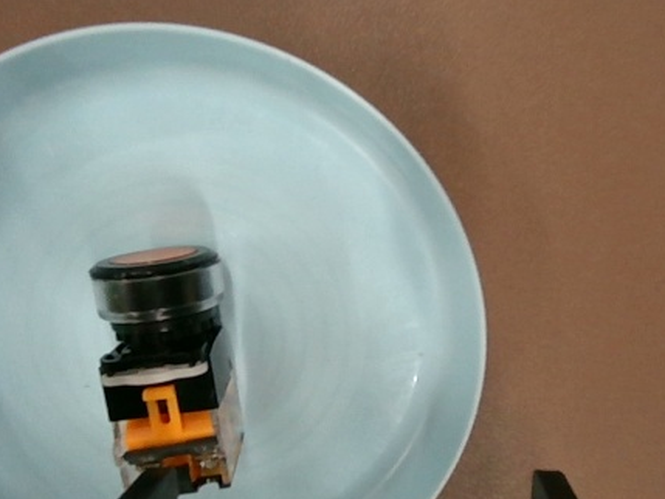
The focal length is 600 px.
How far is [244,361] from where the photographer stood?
0.651 feet

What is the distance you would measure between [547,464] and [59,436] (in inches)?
6.60

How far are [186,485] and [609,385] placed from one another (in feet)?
0.469

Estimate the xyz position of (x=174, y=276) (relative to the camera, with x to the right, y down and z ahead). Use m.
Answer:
(-0.041, 0.007, 0.163)

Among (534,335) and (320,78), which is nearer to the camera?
(320,78)

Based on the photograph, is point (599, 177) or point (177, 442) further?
point (599, 177)

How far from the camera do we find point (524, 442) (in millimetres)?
205

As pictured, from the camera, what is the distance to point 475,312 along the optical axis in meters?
0.178

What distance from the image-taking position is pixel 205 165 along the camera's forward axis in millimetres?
187

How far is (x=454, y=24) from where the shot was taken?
7.15 inches

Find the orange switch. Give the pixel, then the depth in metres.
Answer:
(165, 369), 0.161 metres

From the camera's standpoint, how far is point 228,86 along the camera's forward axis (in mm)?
179

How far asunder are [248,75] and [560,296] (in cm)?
12.1

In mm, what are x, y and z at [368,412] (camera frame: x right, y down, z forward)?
(12, 55, 200)

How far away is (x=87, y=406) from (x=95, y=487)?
2.9 cm

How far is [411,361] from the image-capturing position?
194 mm

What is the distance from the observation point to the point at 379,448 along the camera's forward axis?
0.656 feet
